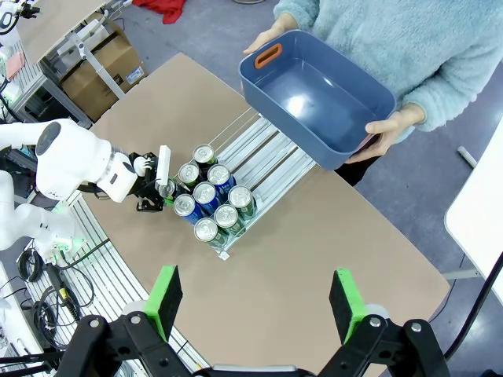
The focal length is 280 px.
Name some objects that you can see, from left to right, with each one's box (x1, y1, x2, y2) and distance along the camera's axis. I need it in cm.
metal rack: [11, 41, 92, 129]; 127.8 cm
cardboard box: [61, 30, 147, 122]; 164.9 cm
soda can: [157, 178, 188, 206]; 64.9 cm
soda can: [174, 194, 204, 225]; 61.7 cm
soda can: [178, 163, 203, 190]; 65.9 cm
soda can: [193, 182, 220, 216]; 62.0 cm
soda can: [193, 145, 218, 179]; 66.8 cm
soda can: [194, 218, 228, 248]; 59.6 cm
soda can: [207, 164, 236, 201]; 63.3 cm
metal rack: [213, 114, 316, 260]; 77.9 cm
soda can: [214, 204, 245, 236]; 60.1 cm
soda can: [229, 185, 257, 221]; 61.2 cm
white table: [445, 119, 503, 304]; 66.9 cm

